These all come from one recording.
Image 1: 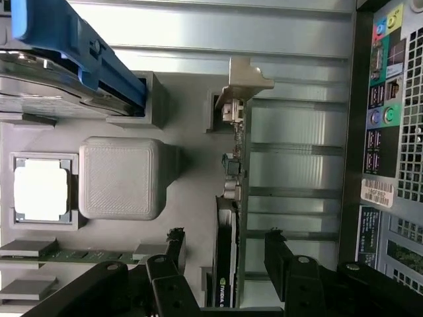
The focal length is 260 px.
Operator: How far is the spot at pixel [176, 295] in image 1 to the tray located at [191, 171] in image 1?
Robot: Around 15.5 centimetres
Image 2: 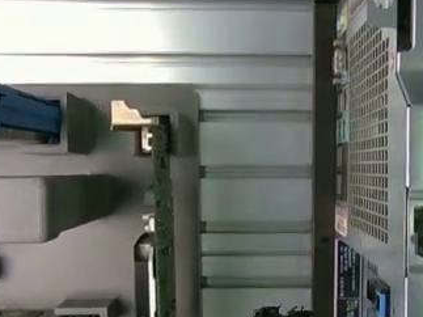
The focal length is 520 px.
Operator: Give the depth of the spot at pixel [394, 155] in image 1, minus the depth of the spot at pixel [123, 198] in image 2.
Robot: -18.6 centimetres
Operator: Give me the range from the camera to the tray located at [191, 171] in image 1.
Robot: Around 23.0 centimetres
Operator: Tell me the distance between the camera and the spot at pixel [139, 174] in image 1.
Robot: Around 8.7 centimetres
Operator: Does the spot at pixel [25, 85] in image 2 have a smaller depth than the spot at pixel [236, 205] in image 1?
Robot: No
